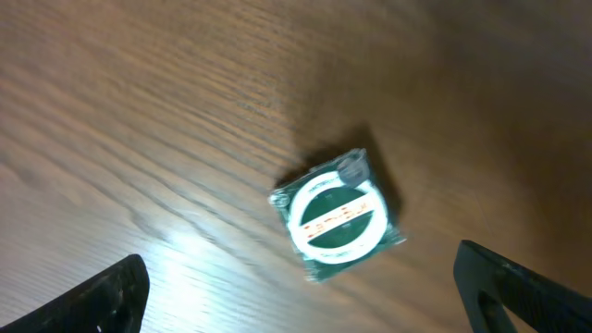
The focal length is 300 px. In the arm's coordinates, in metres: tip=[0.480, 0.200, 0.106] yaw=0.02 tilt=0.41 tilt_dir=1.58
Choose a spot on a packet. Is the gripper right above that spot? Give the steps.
Packet: at (338, 215)
Going straight down, the gripper lands at: (293, 222)
Offset right in the image ~ 0.026 m
Offset up in the image ~ 0.005 m
Image right, in the arm's axes = (cos(yaw), sin(yaw)) = (cos(0.02), sin(0.02)) = (1.000, 0.020)
Image up, in the arm's axes = (-sin(yaw), cos(yaw)) = (-0.020, 1.000)
Move = offset right * image right + offset up * image up = 0.026 * (1.000, 0.020) + 0.005 * (-0.020, 1.000) = (0.026, 0.006) m
New position = tip + move = (0.480, 0.200) + (0.026, 0.006) = (0.506, 0.206) m
Distance to move = sqrt(0.026**2 + 0.006**2) = 0.027 m
Lined up (within 0.02 m)? 0.027 >= 0.02, so no
